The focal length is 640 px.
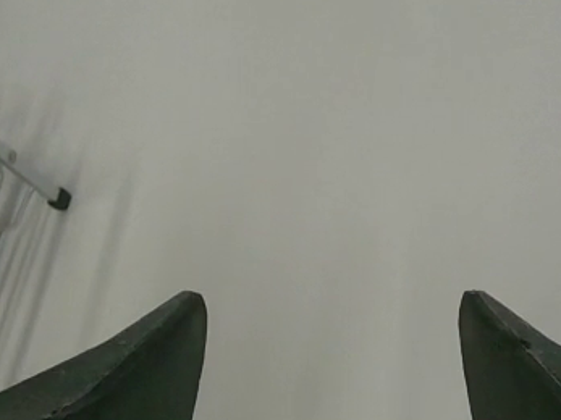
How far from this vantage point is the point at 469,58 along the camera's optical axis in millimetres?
465

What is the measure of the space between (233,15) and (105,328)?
10.52 inches

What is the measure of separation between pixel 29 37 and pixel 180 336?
50.0 centimetres

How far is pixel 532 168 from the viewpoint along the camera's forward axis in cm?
41.8

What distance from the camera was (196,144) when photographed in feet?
1.571

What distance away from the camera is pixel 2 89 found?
1.763ft

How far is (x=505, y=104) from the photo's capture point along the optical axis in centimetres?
44.3

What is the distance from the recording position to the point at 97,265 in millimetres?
453

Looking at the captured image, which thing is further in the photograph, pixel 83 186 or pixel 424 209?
pixel 83 186

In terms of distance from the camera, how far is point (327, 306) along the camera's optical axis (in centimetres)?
40.8

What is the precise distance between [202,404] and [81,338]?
9.7cm

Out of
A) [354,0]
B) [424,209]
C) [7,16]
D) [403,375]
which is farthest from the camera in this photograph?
[7,16]

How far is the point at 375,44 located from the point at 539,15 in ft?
0.420

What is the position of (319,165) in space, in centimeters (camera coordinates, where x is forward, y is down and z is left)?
(45.2, -3.2, -2.8)

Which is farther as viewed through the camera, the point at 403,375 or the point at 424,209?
the point at 424,209

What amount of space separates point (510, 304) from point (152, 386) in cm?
32.2

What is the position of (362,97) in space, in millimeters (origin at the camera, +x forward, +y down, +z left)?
(468, -83, -62)

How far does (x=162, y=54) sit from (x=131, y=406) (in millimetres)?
456

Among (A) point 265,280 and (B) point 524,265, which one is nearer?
(B) point 524,265

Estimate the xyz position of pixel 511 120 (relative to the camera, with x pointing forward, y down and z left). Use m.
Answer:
(0.437, -0.064, -0.164)

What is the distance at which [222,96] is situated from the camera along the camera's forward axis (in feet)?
1.618

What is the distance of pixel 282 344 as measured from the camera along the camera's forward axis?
403 millimetres

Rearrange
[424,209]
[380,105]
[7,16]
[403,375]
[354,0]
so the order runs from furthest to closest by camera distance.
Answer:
[7,16], [354,0], [380,105], [424,209], [403,375]
